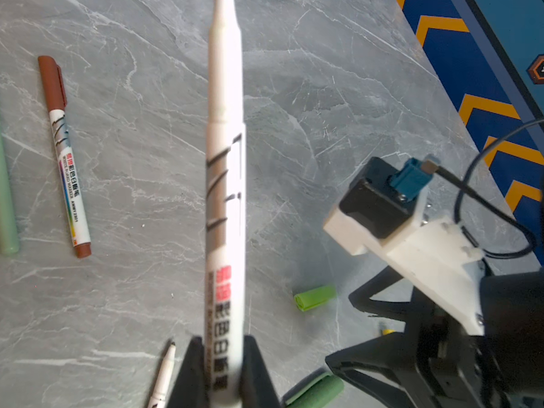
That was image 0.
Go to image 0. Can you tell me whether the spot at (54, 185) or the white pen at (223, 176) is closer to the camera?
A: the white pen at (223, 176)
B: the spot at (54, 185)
A
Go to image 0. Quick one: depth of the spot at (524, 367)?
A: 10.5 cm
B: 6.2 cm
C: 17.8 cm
C
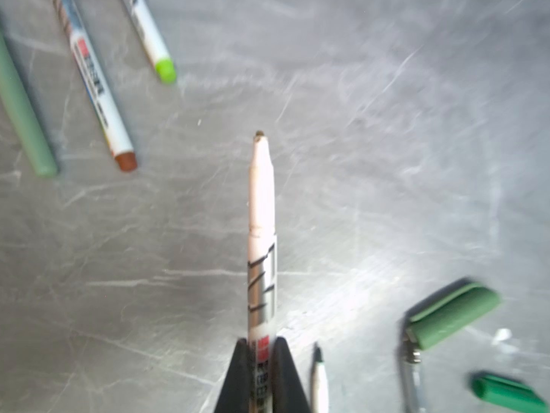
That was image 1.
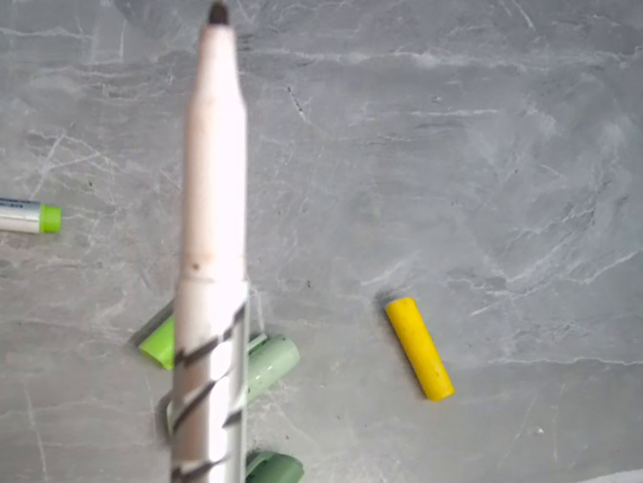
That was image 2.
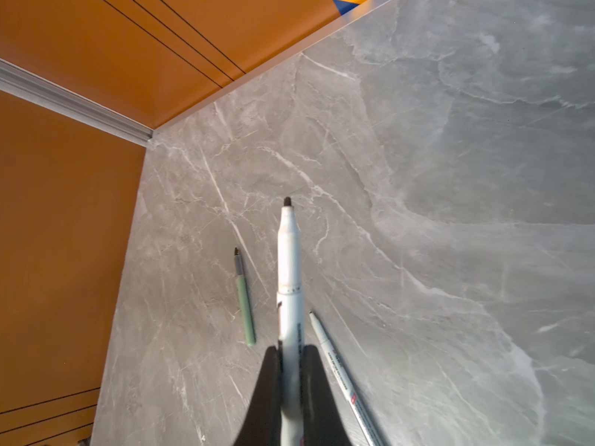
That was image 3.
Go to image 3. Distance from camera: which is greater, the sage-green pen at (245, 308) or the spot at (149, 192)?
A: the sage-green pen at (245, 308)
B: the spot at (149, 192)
B
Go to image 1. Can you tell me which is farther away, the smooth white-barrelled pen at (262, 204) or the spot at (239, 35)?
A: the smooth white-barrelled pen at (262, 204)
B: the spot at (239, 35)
B
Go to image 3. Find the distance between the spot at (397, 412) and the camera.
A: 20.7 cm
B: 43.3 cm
A
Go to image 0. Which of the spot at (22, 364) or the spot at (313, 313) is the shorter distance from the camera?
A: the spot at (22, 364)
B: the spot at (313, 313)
A
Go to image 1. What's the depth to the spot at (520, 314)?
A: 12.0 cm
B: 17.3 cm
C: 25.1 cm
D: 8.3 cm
B
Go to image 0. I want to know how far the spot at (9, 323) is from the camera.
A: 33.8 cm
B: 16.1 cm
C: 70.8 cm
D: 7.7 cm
B
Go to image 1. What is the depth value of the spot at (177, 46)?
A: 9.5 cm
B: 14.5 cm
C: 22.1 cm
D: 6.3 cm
B
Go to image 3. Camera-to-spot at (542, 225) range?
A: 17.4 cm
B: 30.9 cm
A
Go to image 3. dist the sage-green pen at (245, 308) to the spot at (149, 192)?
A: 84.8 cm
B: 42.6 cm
B
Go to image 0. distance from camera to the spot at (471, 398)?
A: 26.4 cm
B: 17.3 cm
B
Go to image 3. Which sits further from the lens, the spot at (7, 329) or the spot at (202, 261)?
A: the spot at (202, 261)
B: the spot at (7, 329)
B
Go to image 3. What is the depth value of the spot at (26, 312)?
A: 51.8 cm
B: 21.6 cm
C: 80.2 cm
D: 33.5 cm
A
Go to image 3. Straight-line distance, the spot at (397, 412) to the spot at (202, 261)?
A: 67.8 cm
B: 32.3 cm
B
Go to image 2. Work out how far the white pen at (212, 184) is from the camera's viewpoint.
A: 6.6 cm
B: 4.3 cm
A
